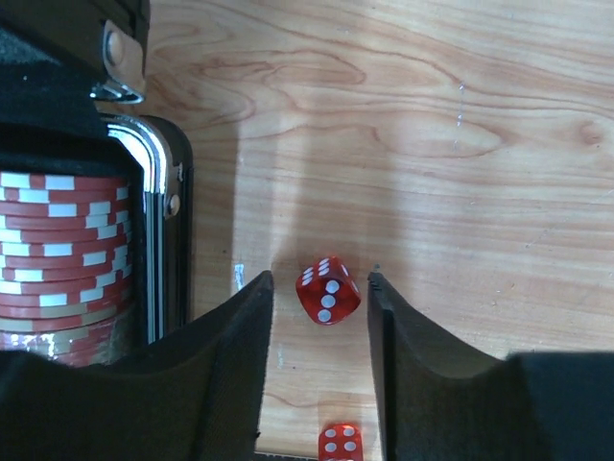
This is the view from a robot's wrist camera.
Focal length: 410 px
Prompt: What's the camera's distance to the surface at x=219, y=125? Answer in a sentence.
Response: From the viewpoint of this photo, the surface at x=219, y=125 is 14.1cm away.

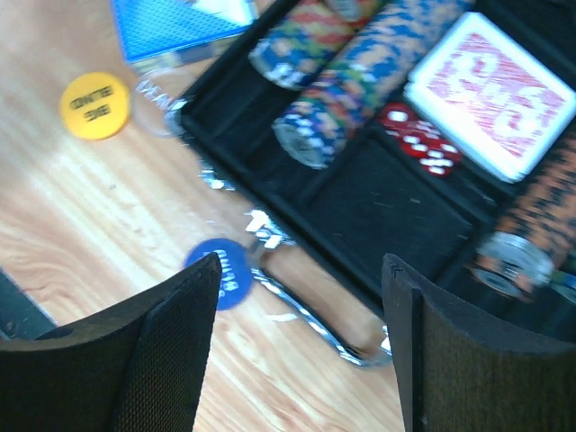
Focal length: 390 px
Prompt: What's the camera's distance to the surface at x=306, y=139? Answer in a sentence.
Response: From the viewpoint of this photo, the surface at x=306, y=139 is 22.7cm away.

